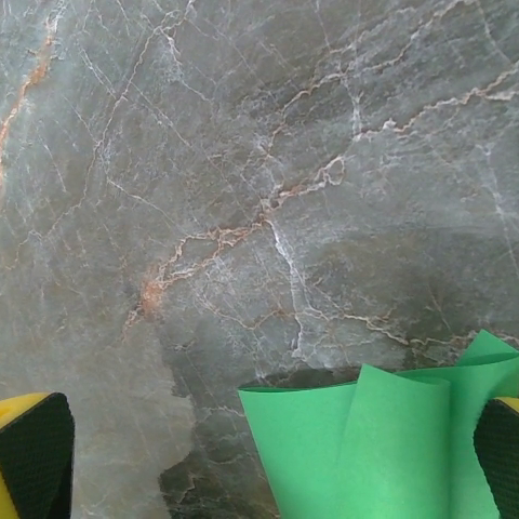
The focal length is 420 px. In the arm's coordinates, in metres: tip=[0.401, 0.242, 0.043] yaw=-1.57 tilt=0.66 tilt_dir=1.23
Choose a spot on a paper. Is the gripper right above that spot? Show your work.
Paper: pixel (380, 443)
Spot straight below the gripper: (333, 367)
Error right in the picture: about 0.017 m
Error up in the picture: about -0.011 m
Picture right, in the arm's axes = (cos(yaw), sin(yaw)) = (cos(-1.57), sin(-1.57)) = (0.001, -1.000)
Picture up, in the arm's axes = (-sin(yaw), cos(yaw)) = (1.000, 0.001)
Move = error right * picture right + error up * picture up = 0.017 * (0.001, -1.000) + (-0.011) * (1.000, 0.001) = (-0.011, -0.017) m
New position = tip + move = (0.401, 0.242) + (-0.011, -0.017) = (0.390, 0.225) m
Distance to move = sqrt((-0.011)^2 + (-0.017)^2) = 0.02025 m
Lined up (within 0.02 m)? 0.02025 >= 0.02, so no
